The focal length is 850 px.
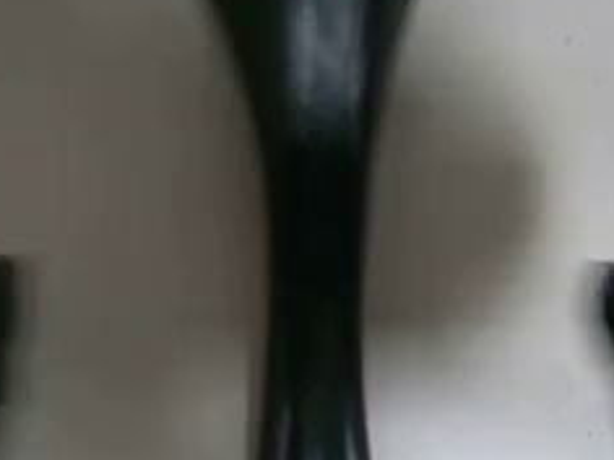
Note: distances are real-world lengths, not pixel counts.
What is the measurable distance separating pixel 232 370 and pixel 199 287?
0.017m

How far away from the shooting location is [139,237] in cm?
15.1

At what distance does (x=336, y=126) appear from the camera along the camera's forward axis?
0.138 meters

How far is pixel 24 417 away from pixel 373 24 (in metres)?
0.092

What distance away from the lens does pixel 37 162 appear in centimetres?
14.7

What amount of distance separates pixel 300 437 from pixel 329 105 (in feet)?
0.182

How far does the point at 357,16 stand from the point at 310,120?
1.7 centimetres

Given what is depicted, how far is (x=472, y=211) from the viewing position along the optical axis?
6.25 inches

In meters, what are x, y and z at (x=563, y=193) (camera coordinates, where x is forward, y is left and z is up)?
(0.161, -0.047, 0.006)

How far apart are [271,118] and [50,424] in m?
0.070

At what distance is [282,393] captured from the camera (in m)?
0.143

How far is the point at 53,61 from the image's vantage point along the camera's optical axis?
14.6 centimetres

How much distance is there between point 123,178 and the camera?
0.149m

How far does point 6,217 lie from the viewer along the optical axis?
147mm

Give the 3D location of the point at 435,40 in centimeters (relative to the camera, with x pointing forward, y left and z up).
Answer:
(15.5, -2.2, 3.3)

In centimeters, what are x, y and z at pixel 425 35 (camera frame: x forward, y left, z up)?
(15.4, -2.0, 3.4)

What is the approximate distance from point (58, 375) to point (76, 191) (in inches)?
1.34

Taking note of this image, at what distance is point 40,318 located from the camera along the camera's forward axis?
0.150m
